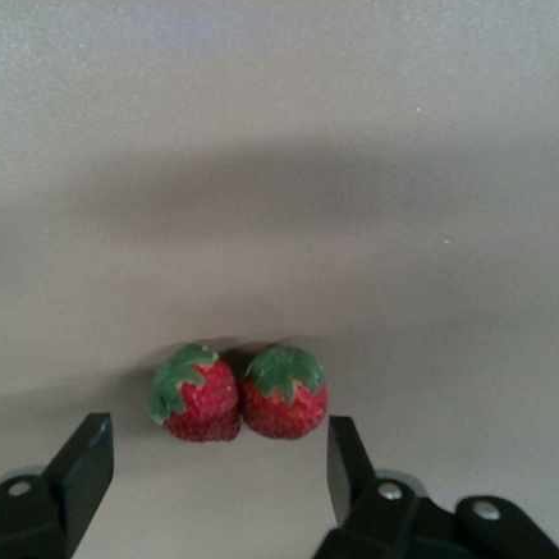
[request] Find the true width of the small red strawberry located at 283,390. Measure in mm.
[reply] 30
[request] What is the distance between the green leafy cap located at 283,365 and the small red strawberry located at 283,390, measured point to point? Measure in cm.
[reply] 0.9
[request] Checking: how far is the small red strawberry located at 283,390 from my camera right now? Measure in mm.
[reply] 165
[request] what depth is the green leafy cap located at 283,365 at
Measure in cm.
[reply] 16.9
